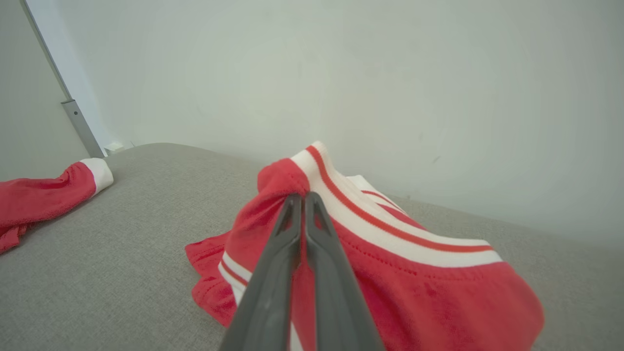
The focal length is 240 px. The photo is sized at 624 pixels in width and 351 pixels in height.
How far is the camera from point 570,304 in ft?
0.624
